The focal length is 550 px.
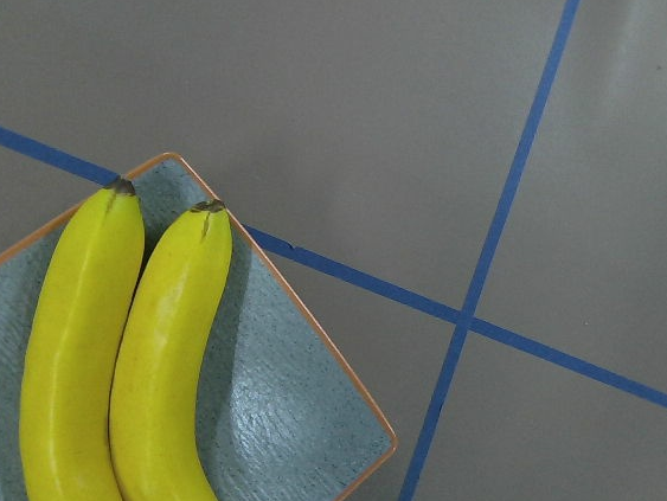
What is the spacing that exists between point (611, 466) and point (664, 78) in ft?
1.02

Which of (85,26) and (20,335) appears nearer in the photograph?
(20,335)

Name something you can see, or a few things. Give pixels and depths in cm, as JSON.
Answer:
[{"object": "plate", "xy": [286, 404], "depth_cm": 30.9}]

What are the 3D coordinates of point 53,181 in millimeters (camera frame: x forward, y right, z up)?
(333, -168, 41)

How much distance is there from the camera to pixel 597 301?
419 millimetres

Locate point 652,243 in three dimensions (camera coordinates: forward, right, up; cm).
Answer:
(43.2, 25.4, 0.6)

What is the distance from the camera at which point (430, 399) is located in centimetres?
38.6

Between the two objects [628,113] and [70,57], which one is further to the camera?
[628,113]

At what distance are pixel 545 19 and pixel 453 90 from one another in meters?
0.10

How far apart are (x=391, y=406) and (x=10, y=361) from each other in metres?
0.23

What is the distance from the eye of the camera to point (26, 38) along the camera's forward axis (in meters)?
0.33

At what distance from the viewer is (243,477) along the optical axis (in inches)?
11.95

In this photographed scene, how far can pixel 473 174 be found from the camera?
39.8cm

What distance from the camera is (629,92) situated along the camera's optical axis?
432 millimetres

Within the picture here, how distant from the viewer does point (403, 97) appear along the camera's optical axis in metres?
0.39

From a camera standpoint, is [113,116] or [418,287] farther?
[418,287]

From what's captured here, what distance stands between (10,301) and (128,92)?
0.14 m

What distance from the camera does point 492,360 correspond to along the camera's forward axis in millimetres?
397
